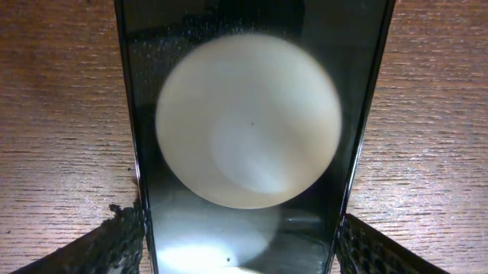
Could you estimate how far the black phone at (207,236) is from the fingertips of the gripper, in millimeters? 15 mm
